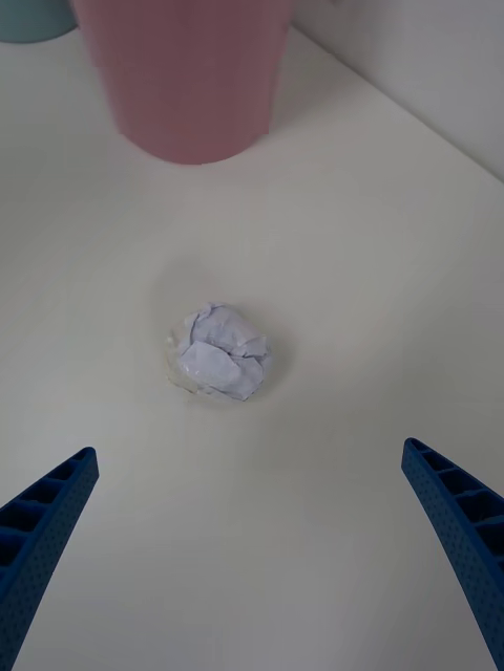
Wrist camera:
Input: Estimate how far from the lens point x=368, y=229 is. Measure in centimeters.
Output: 35.4 cm
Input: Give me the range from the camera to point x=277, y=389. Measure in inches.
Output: 12.7 in
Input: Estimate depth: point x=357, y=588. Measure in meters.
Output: 0.298 m
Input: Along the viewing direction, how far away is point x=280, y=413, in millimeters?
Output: 319 mm
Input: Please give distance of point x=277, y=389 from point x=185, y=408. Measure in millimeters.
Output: 72 mm
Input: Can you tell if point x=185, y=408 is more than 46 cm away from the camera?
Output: no
